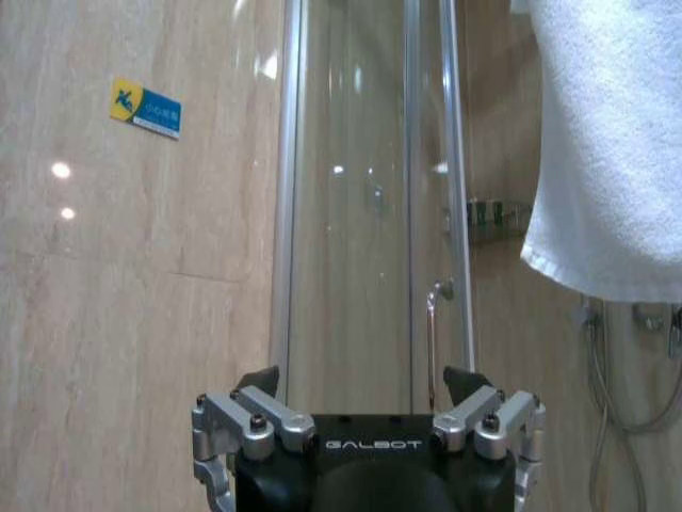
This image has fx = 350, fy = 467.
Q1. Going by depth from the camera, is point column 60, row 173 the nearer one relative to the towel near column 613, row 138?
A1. no

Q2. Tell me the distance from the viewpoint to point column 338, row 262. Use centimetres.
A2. 66.8 cm

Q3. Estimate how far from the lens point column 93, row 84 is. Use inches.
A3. 25.1 in

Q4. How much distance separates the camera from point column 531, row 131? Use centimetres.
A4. 125.8 cm

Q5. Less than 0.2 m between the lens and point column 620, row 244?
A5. no

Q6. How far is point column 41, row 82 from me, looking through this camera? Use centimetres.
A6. 59.3 cm

